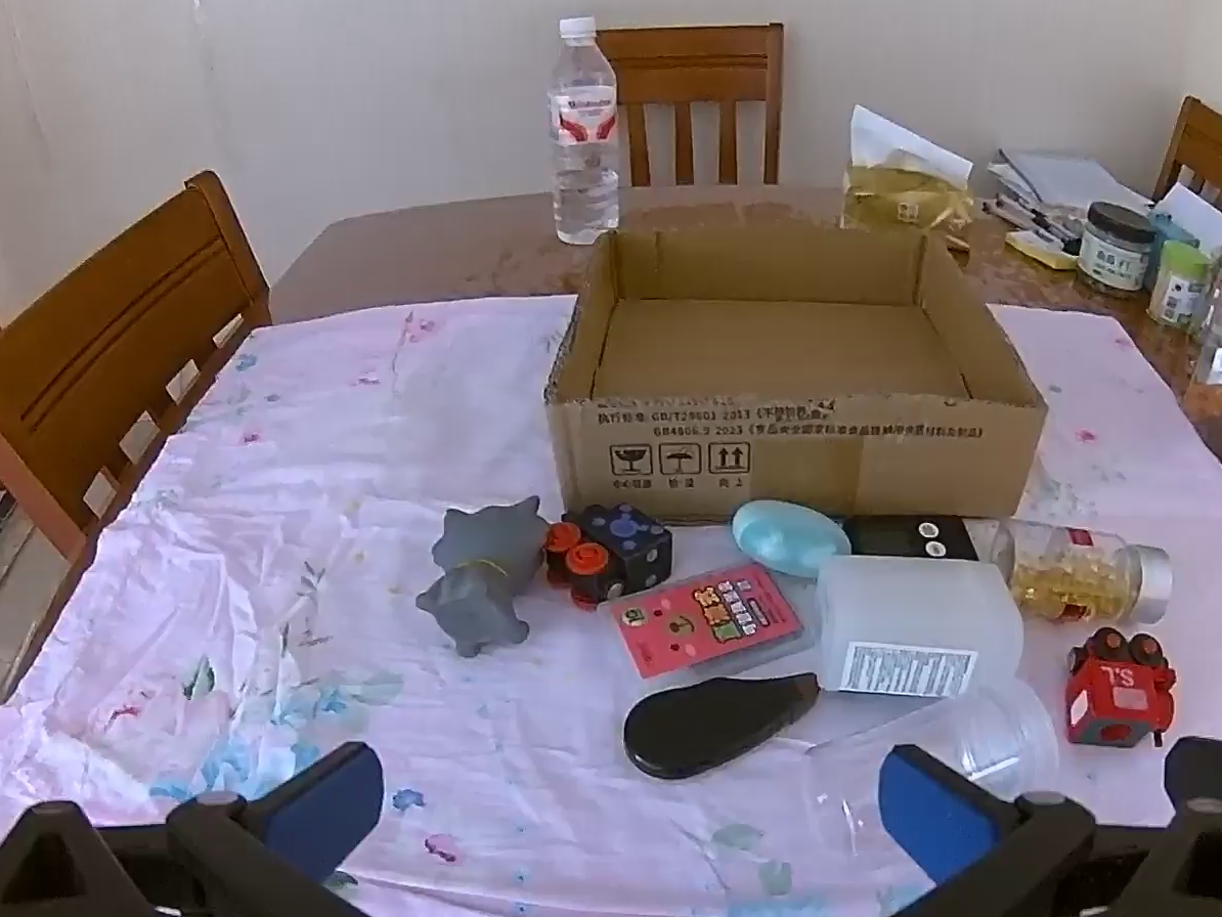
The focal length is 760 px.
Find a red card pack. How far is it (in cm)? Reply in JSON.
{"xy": [700, 618], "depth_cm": 34.7}
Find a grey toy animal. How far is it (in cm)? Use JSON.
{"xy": [489, 554], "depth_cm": 34.6}
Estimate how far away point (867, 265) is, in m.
0.528
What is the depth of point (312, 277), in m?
0.685
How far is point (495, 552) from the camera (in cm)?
34.6
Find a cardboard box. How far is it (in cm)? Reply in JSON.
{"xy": [831, 369], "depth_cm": 48.3}
